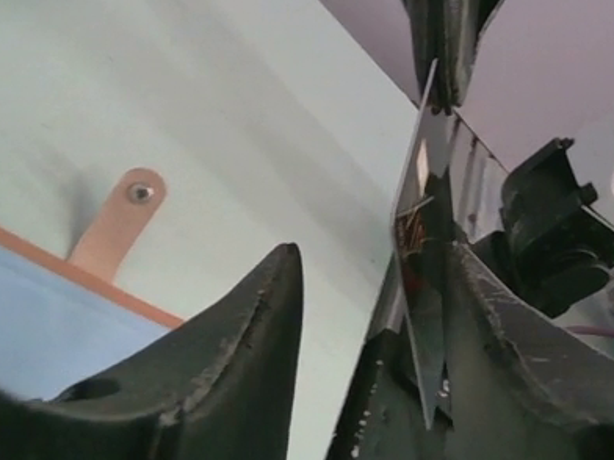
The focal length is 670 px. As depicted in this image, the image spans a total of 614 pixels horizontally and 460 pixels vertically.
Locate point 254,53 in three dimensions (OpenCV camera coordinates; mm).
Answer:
(-39, -133, 505)

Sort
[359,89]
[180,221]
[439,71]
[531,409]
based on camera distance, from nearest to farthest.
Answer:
[531,409], [439,71], [180,221], [359,89]

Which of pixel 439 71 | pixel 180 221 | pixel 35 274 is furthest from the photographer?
pixel 180 221

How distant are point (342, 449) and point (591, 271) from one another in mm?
182

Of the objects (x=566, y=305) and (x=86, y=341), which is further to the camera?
(x=566, y=305)

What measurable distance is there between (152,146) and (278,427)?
28.7 centimetres

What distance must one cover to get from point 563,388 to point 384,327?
374 millimetres

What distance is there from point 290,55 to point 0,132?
28.0 cm

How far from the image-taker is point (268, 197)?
0.426 metres

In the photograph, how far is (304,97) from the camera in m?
0.524

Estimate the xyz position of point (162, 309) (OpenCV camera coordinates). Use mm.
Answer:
(-66, 36, 326)

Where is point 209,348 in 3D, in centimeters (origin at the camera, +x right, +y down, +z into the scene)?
(-1.2, 1.5, 9.1)

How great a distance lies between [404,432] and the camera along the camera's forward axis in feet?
1.298

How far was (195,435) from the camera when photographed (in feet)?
0.215

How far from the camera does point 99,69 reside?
38.0cm

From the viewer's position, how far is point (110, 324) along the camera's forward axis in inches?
11.53

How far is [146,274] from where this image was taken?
0.330 meters

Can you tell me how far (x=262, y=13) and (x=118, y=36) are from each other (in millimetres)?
171

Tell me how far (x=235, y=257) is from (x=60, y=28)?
0.158 m

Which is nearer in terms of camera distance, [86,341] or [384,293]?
[86,341]

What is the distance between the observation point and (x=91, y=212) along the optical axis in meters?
0.327

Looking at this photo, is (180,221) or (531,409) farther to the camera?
(180,221)

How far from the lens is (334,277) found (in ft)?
1.410
